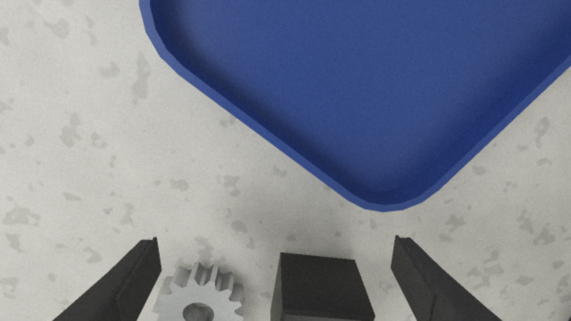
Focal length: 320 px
Q: Tool tip moves 0.04 m along its heading. Still short of the surface at (377, 10) afterwards?
A: nope
Q: Give the along-axis distance from the fingertip plane to the cube. Use a full sentence.
A: The axial distance from the jaws to the cube is 0.008 m.
Q: Need the left-right offset of the gear wrt the fingertips. Use a full sentence.
A: Measured sideways from the fingers, the position of the gear is 0.031 m to the left.
Q: The cube left of the gripper?
A: nope
Q: How far is the gear beyond where the jaws currently end, along the gripper axis? Use a full sentence.
A: Looking down the gripper's axis, the fingertips are behind the gear by 0.019 m.
Q: How far is the fingertip position from the surface at (177, 204)? Tell me briefly.
A: Distance from the fingertips to the surface at (177, 204): 0.050 m.
Q: How deep is the surface at (173, 93) relative to the fingertips, in the gripper's pointing direction? Use a full sentence.
A: Only counting the approach direction, the surface at (173, 93) is forward of the fingertip plane by 0.028 m.
